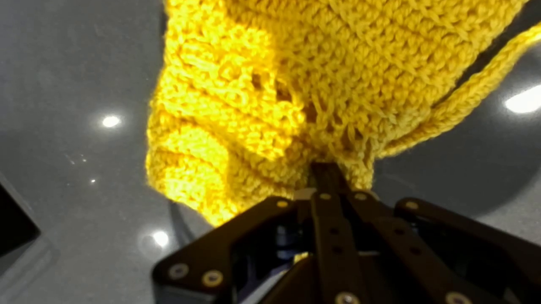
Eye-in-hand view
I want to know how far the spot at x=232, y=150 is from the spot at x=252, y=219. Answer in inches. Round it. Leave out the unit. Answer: 3
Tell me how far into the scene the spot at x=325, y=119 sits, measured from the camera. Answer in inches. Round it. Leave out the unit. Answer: 6
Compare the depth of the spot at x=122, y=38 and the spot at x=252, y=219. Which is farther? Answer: spot at x=122, y=38
